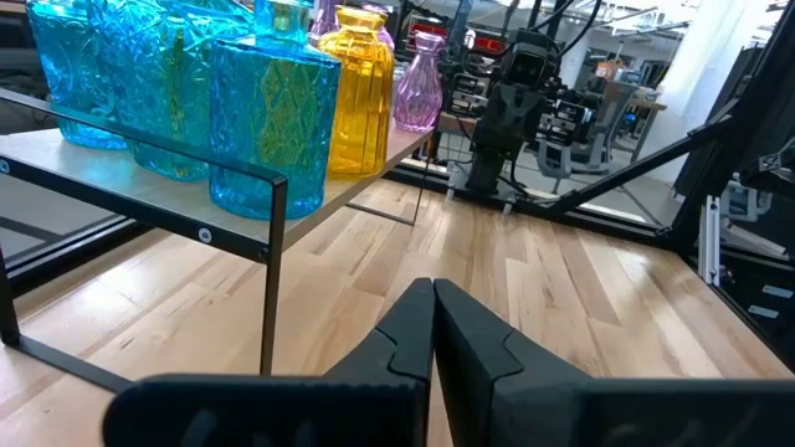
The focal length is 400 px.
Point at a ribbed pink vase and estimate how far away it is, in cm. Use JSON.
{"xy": [417, 99], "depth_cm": 47.4}
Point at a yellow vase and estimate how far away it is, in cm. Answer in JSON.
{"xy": [352, 44], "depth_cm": 26.8}
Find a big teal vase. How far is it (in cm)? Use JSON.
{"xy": [275, 78], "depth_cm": 17.9}
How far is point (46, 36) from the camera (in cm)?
21.6
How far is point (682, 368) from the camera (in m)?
0.408
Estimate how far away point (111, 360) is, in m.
0.284
